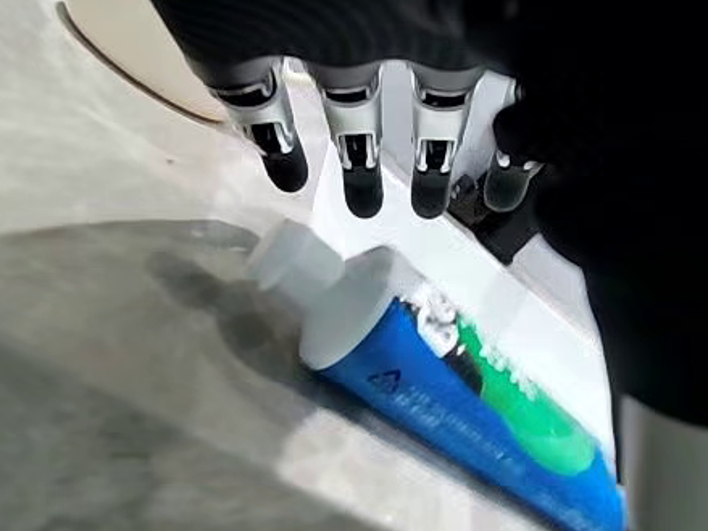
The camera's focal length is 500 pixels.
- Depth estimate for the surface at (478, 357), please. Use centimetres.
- Approximately 17.1 cm.
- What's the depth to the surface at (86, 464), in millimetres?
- The depth is 117 mm.
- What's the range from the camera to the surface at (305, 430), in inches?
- Approximately 5.6 in.
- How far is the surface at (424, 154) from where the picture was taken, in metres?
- Maybe 0.163 m.
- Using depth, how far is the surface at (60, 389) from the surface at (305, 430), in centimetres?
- That's roughly 5.9 cm.
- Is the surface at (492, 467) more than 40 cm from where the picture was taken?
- No
